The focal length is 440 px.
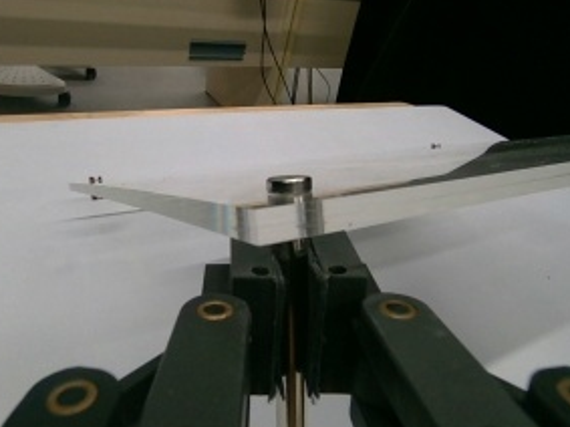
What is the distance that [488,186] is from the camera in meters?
0.102

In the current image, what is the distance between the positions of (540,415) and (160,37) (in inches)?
57.89

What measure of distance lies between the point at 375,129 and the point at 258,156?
0.588 ft

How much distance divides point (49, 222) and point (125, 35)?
1204mm

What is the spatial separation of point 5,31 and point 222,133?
106.8 centimetres

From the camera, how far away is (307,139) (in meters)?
0.455

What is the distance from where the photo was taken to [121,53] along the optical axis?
1.313 m

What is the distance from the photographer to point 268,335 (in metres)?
0.080

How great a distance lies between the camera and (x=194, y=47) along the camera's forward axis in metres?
1.413

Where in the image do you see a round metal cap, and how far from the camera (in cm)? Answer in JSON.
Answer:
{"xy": [289, 186], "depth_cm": 9.8}

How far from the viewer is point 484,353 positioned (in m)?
0.262

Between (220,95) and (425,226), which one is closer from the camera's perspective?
(425,226)

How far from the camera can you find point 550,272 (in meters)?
0.349

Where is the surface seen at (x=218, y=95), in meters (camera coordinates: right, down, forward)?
(-0.311, -0.546, 2.006)

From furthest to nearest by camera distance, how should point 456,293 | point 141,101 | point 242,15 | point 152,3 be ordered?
point 141,101 > point 242,15 > point 152,3 > point 456,293

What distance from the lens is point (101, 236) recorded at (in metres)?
0.266

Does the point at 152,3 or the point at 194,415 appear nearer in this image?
the point at 194,415

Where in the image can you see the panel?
[192, 202]

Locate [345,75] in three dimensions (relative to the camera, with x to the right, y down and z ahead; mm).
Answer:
(201, -472, 1526)
